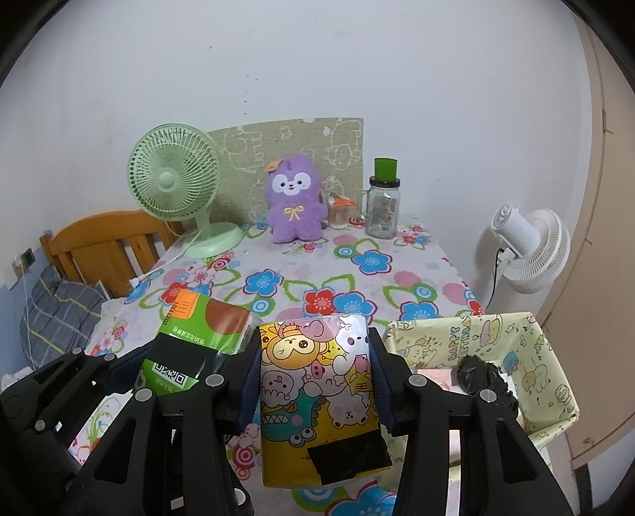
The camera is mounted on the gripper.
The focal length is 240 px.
<question>How far is the surface at (348, 272) from me, looking through this camera in inches? Return JSON.</question>
<answer>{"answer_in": 18.2}</answer>
<question>Tell me the distance from the camera to the surface at (355, 240). In inches, please. Return JSON.</question>
<answer>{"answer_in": 22.2}</answer>
<question>Give me the range from the camera to the surface at (258, 128). In inches, please. Return JSON.</question>
<answer>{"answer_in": 21.4}</answer>
<question>Give me the range from the camera to the surface at (240, 296). In inches, please. Return JSON.</question>
<answer>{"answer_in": 16.5}</answer>
<question>What is the distance between the surface at (418, 151) and the surface at (355, 240), measured point to point in inches? Return JSON.</question>
<answer>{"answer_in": 12.6}</answer>
<question>Give me the depth of the surface at (170, 215). In inches, please. Return JSON.</question>
<answer>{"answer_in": 17.7}</answer>
<question>Could you estimate how far the surface at (418, 151) is from the camera in inches? Return JSON.</question>
<answer>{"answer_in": 22.5}</answer>
<question>How far is the surface at (240, 296) from the surface at (258, 128) in inches? Return JSON.</question>
<answer>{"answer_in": 17.0}</answer>
